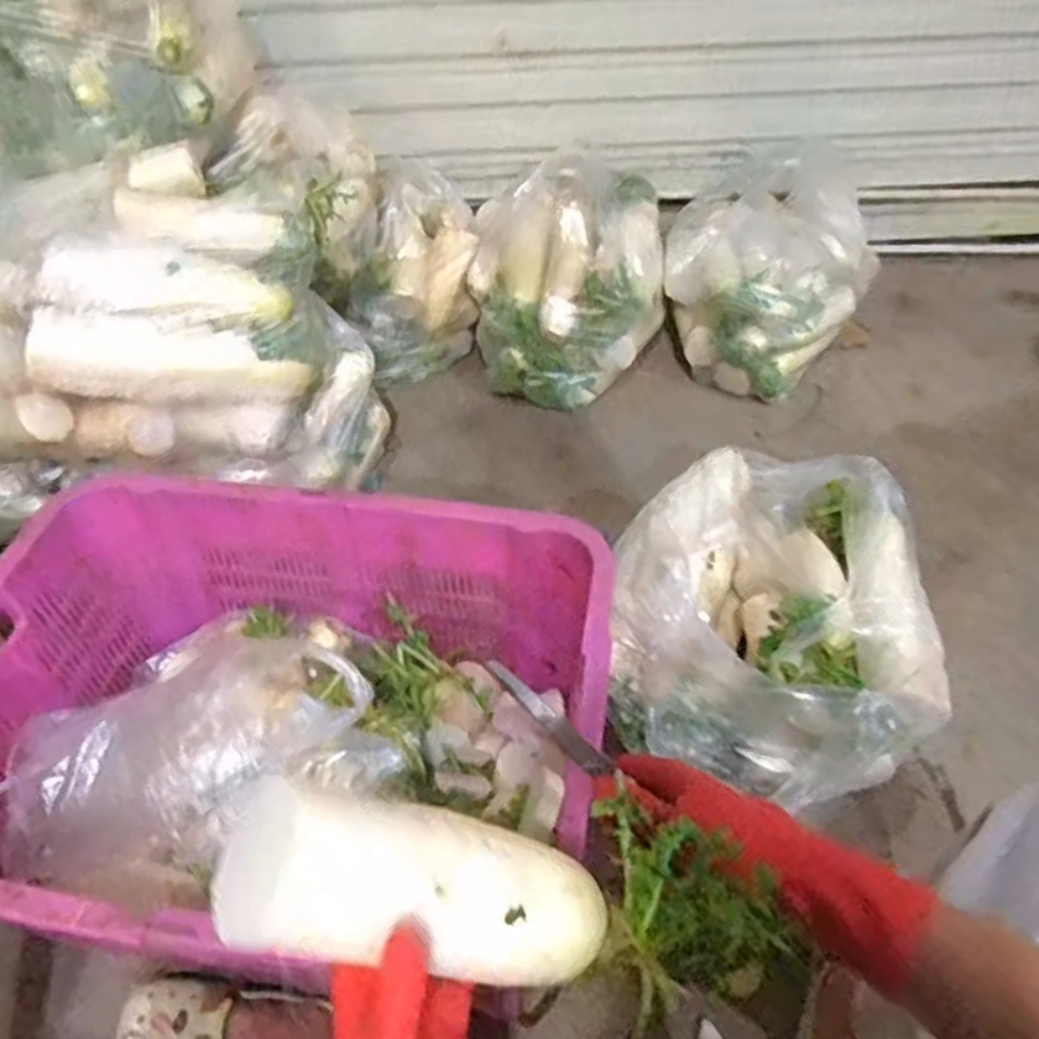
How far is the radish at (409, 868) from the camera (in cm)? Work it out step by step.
Endpoints: (218, 855), (607, 921)
Actual size ≈ 18.9 cm
Apparent size = sqrt((607 - 218)^2 + (921 - 855)^2) = 395 px
Focal length ≈ 780 px
Distance = focal length * actual size / apparent size = 780 * 18.9 / 395 = 37.3 cm
